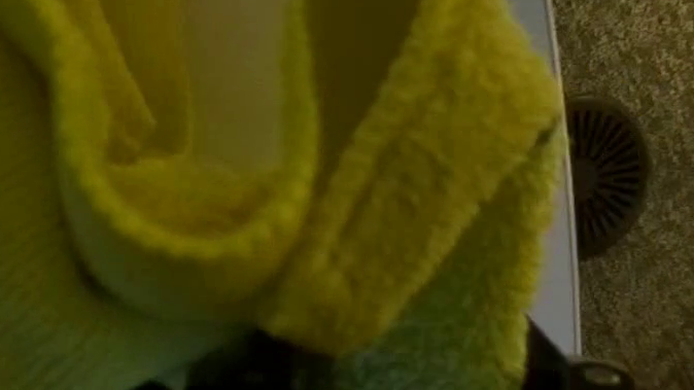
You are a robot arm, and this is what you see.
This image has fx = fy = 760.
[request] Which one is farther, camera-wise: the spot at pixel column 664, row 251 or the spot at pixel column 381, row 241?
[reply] The spot at pixel column 664, row 251.
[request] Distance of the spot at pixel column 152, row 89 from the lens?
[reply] 156 mm.
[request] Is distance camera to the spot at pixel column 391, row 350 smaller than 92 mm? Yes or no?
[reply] No.
